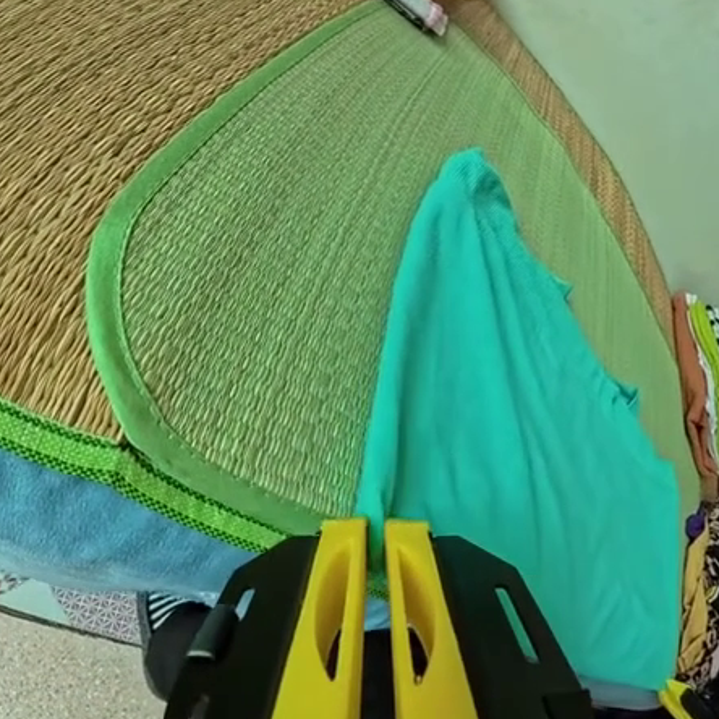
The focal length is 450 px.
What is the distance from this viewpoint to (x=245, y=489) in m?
0.204

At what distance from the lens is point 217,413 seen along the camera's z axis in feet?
0.683

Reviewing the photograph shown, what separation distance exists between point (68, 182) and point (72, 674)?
2.426ft

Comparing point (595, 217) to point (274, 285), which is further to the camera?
point (595, 217)

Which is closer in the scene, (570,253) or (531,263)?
(531,263)

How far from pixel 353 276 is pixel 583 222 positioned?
608 mm

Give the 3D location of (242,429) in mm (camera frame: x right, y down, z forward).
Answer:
(-56, 31, 213)

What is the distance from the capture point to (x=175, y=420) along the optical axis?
192 millimetres

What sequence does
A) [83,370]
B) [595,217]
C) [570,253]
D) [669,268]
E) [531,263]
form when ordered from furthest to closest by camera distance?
[669,268] → [595,217] → [570,253] → [531,263] → [83,370]

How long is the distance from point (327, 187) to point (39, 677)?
790mm

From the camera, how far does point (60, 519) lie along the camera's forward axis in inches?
6.84

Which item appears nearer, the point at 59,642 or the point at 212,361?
the point at 212,361

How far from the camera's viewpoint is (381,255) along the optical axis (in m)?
0.335

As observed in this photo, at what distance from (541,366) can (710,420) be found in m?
0.868

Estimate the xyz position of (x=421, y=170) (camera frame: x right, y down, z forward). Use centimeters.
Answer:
(5.5, -17.9, 42.3)

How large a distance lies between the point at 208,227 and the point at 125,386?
10.3cm

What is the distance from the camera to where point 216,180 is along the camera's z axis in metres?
0.260

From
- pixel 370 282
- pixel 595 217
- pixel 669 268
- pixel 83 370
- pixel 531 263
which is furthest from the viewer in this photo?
pixel 669 268

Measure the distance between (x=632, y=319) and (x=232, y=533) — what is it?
0.867 m

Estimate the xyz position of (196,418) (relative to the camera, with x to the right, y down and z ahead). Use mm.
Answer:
(-73, 23, 200)

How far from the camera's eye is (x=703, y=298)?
1.211m

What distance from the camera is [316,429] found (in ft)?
0.800

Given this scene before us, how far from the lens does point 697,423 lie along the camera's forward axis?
3.186ft
